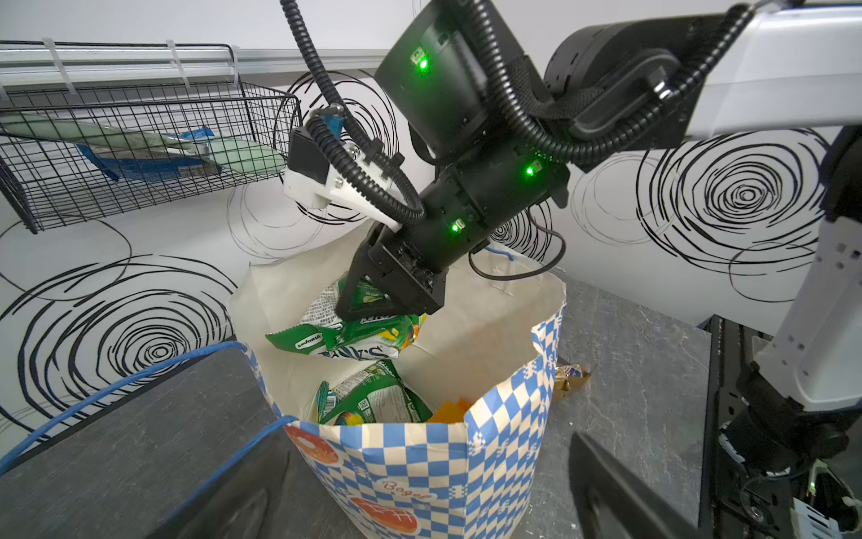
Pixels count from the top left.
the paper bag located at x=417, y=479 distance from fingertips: 10.2 cm
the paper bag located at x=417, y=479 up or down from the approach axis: down
